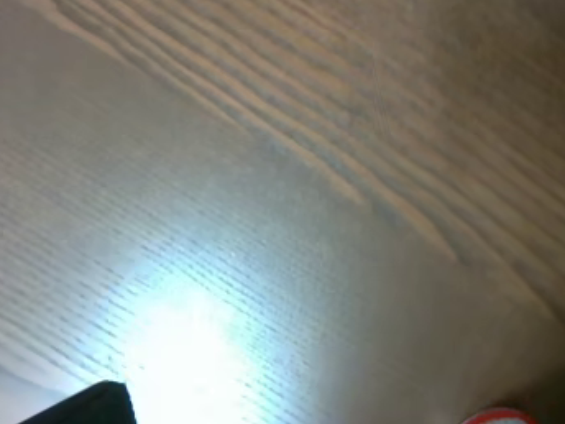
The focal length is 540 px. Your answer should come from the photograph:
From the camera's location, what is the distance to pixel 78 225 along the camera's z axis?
0.327m

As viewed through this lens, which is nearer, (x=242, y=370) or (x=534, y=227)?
(x=534, y=227)

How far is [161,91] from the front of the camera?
0.313 metres

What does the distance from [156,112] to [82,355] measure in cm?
14.9

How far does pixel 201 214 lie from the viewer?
318 millimetres

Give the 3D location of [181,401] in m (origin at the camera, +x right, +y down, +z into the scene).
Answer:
(-0.059, 0.113, 0.330)

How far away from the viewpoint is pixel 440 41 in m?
0.292

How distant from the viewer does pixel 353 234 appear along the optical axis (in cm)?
30.8

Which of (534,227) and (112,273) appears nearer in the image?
(534,227)

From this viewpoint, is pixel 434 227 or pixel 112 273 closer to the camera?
pixel 434 227

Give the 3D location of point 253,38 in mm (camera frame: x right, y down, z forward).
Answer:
(-14, -96, 304)

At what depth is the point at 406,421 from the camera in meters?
0.315

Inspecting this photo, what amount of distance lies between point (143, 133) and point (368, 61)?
0.435ft

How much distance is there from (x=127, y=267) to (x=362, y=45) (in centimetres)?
18.4

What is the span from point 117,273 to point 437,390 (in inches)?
7.91

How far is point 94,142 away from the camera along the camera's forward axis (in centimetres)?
32.1

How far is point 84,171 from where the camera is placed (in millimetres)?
323

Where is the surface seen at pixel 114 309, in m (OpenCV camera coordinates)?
(-0.096, 0.057, 0.329)

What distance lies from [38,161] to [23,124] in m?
0.022

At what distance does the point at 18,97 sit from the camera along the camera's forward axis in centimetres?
32.4

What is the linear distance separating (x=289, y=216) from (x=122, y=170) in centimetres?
9.7
